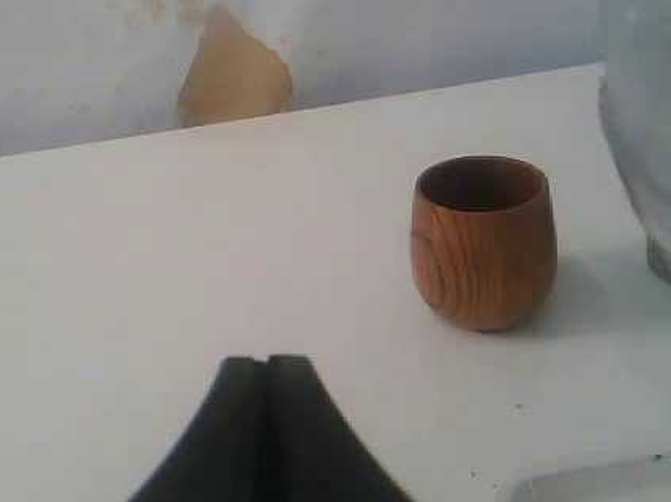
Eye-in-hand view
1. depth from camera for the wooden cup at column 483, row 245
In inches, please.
14.9
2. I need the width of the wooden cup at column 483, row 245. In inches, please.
2.8
